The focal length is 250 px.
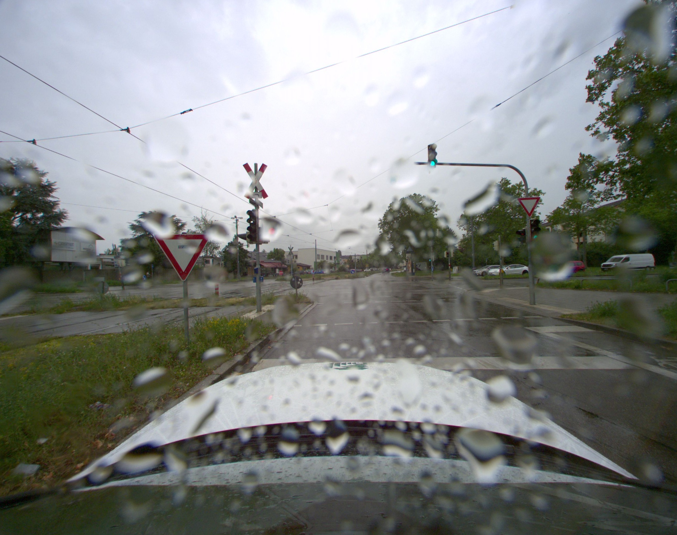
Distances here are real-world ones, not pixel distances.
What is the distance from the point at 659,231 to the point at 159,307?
67.7 m

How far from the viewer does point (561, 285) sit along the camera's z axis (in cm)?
1373

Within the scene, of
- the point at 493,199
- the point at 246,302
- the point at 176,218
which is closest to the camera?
the point at 493,199

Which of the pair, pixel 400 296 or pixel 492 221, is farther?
pixel 492 221

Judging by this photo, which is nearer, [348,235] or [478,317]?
[478,317]

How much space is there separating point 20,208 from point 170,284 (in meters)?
22.9

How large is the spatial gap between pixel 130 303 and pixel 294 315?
971 centimetres

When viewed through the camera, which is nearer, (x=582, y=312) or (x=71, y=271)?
(x=582, y=312)

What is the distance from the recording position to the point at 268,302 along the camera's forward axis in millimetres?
10930

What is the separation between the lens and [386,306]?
946 cm

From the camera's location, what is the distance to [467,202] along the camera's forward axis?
10.3 meters

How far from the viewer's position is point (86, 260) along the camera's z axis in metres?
45.3

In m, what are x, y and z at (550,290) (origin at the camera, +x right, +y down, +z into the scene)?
(10.49, 1.23, 12.82)

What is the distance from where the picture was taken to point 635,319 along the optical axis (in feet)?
19.0

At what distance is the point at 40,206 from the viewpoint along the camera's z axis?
35.8 meters

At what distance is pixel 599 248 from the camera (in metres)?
53.5

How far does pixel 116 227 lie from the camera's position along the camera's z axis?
364 centimetres

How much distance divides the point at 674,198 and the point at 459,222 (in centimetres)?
4143

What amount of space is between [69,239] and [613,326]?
63026 millimetres

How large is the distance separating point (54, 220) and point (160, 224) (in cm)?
3223

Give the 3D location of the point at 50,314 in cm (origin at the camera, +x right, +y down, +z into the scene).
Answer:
(-1089, 179, 943)

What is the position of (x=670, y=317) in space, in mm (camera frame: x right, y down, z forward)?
(7070, 1097, 5469)

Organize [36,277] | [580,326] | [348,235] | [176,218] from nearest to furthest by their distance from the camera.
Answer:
[580,326]
[348,235]
[36,277]
[176,218]
